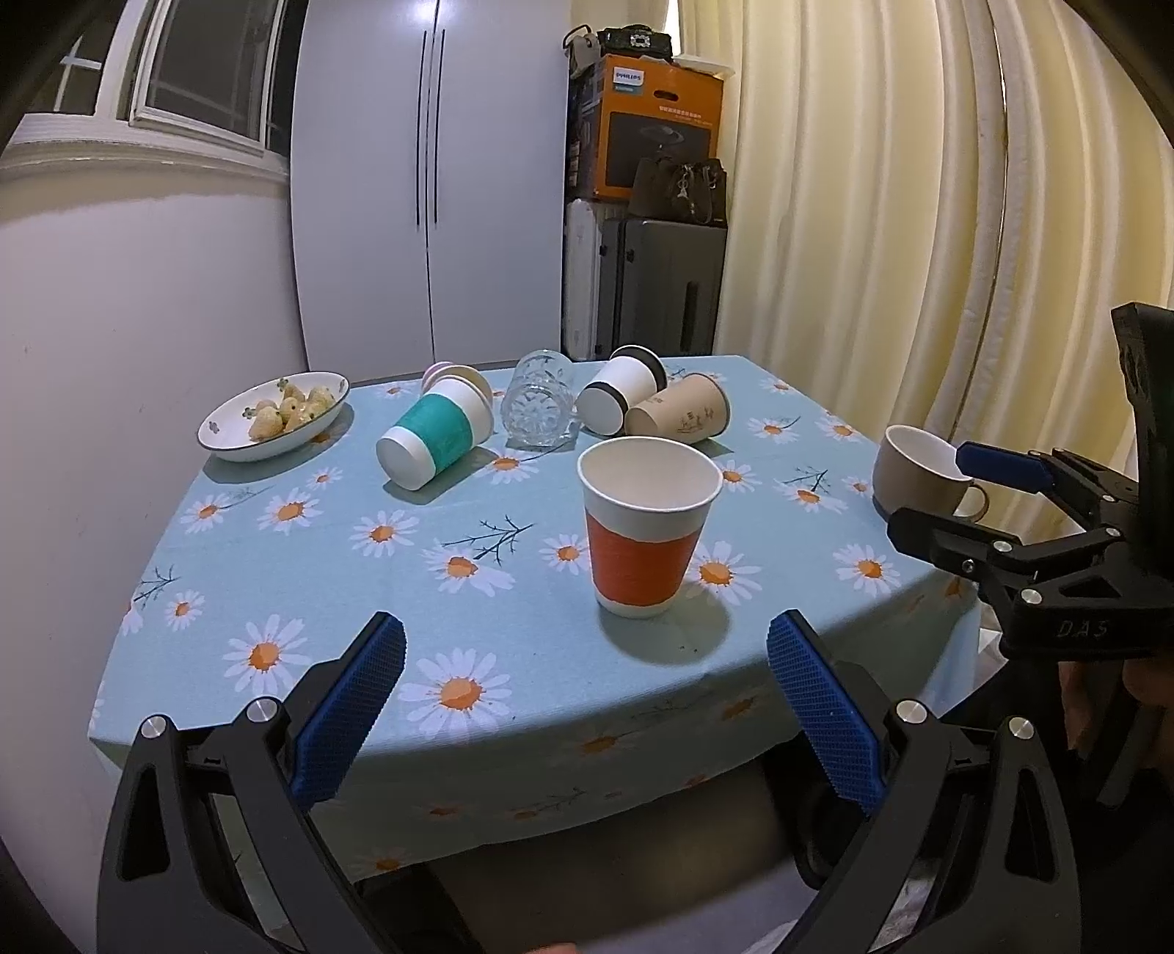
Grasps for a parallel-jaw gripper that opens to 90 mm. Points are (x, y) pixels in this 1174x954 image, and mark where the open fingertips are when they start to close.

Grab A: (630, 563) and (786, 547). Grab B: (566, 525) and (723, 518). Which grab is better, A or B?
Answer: B

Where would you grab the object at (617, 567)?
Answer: [[566, 503], [723, 525]]

